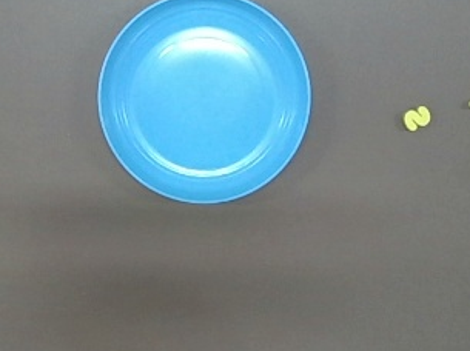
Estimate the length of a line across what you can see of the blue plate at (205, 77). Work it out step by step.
True span ≈ 19.6 cm
Edges: (99, 96), (310, 96)
Span in the image = 310 - 99 = 211 px
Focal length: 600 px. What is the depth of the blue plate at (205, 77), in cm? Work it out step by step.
Distance = focal length · true span / span in the image = 600 · 19.6 / 211 = 55.7 cm
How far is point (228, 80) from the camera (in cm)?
56.8
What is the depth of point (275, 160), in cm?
56.8
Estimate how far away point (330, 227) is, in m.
0.60
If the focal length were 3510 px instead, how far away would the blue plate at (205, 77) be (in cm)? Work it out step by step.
Distance = focal length · true span / span in the image = 3510 · 19.6 / 211 = 326.0 cm
